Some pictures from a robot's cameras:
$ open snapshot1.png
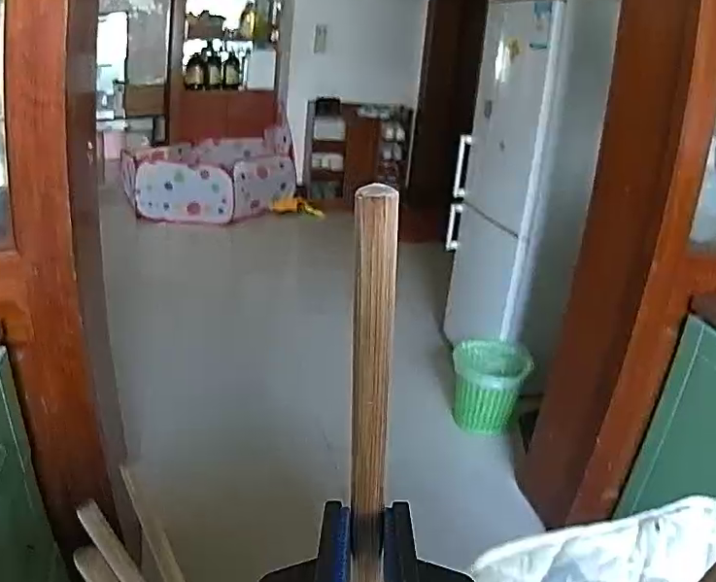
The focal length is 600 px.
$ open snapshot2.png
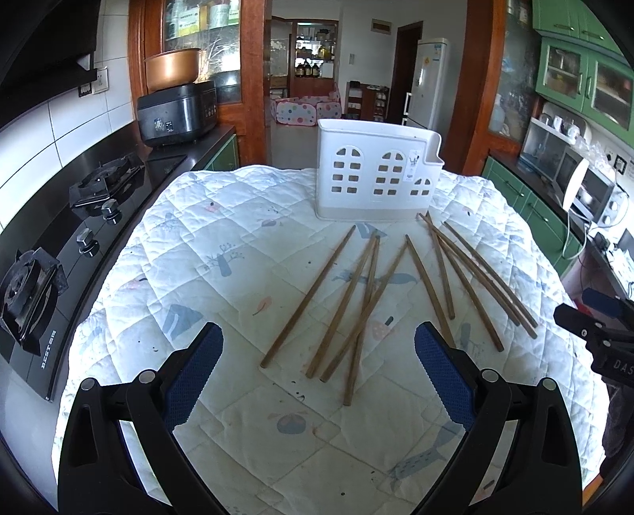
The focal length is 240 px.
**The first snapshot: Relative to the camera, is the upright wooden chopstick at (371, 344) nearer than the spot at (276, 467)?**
Yes

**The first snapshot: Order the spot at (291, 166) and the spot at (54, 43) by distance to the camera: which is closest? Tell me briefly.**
The spot at (54, 43), it seems.

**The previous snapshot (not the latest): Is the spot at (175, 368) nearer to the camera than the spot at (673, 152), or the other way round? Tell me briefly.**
The spot at (673, 152).

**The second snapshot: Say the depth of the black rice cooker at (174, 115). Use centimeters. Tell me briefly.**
Roughly 63.9 cm.

